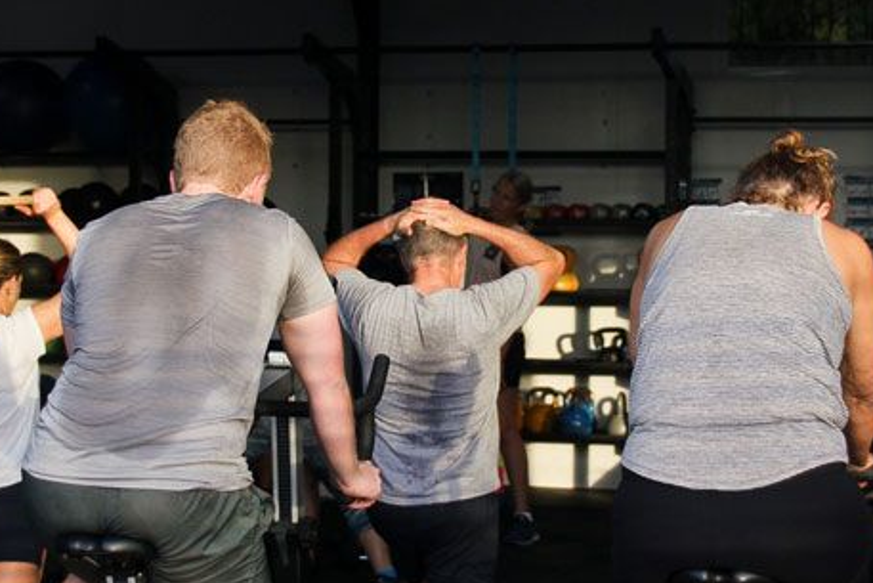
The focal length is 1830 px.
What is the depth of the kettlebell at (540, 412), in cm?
929.7
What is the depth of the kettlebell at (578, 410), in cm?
918.0
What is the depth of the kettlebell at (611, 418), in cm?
943.8
